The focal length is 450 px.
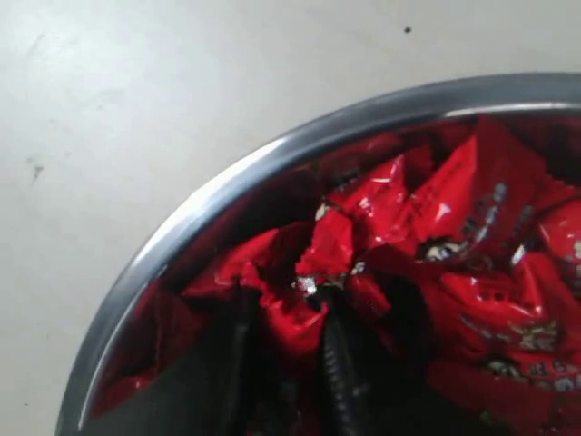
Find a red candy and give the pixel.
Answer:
[292,320]

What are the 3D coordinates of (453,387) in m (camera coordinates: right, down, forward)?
(0.042, 0.048, 0.116)

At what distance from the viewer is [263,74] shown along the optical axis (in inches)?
5.83

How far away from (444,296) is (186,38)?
116mm

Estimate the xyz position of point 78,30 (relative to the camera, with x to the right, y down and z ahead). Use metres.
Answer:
(-0.077, -0.062, 0.165)

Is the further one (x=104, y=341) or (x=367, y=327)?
(x=104, y=341)

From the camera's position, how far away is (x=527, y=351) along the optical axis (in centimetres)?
11.2

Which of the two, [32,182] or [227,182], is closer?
[227,182]

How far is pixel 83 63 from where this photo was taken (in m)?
0.165

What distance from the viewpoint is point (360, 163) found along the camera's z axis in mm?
110

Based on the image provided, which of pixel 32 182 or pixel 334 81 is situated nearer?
pixel 334 81

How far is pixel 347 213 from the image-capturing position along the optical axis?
11.3cm

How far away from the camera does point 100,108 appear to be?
0.164 m

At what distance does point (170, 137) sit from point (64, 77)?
0.048m

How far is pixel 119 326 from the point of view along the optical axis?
0.386 feet

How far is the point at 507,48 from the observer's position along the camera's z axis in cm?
12.9

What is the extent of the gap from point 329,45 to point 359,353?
0.097 meters

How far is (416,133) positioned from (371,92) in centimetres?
4.4
